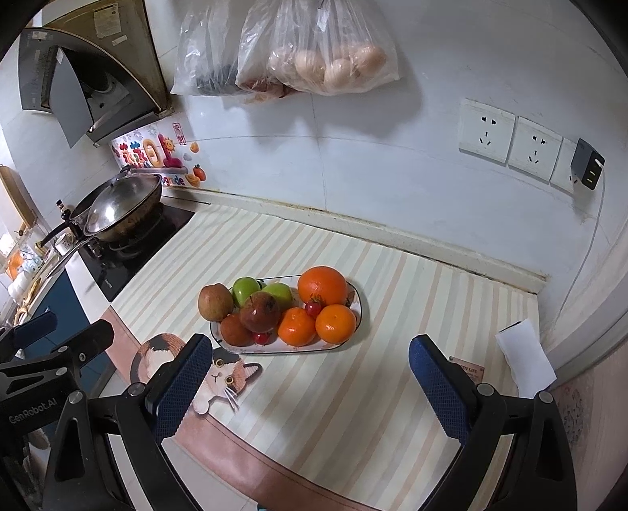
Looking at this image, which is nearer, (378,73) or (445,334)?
(378,73)

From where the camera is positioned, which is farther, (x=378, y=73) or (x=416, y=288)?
(x=416, y=288)

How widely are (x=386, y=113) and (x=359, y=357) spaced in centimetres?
41.2

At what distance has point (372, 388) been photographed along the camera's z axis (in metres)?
0.343

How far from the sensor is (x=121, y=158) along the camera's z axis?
0.933m

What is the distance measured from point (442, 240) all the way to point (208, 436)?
582mm

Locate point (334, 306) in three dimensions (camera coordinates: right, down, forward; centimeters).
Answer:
(3.3, 7.9, 38.0)

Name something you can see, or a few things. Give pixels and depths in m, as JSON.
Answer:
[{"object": "pomegranate", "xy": [260, 312], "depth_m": 0.361}]

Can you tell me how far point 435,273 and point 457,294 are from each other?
67 mm

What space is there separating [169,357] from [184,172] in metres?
0.637

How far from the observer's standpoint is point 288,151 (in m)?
0.516

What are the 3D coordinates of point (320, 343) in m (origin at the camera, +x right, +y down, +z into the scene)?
(0.010, 0.146, 0.396)

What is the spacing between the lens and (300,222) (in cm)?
64.7

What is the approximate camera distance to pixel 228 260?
1.918ft

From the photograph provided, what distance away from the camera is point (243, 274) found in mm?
546

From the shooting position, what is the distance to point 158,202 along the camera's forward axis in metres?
0.668

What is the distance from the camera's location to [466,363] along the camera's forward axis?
13.33 inches
